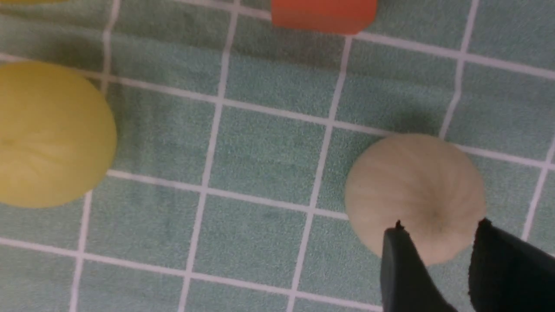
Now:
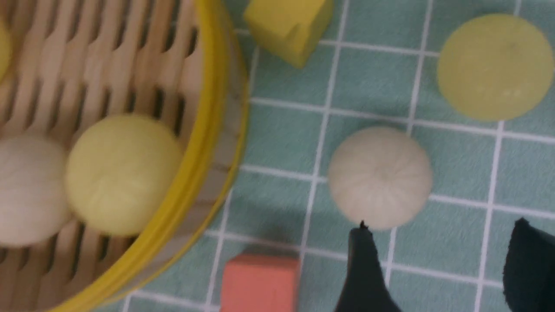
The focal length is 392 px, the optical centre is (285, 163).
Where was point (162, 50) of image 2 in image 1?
out of view
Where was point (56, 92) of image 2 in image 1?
out of view
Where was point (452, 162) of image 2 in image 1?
out of view
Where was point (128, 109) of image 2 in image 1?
out of view
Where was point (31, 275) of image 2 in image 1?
out of view
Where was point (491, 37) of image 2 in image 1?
out of view
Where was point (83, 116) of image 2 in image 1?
out of view
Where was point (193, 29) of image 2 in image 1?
out of view
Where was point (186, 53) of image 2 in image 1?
out of view
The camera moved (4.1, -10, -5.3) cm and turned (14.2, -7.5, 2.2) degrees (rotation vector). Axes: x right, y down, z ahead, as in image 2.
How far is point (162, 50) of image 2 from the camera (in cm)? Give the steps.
In image 1: out of view, so can't triangulate
Estimated depth ≈ 21.6 cm
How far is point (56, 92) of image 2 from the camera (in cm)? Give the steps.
In image 1: out of view, so can't triangulate
Estimated depth ≈ 21.9 cm
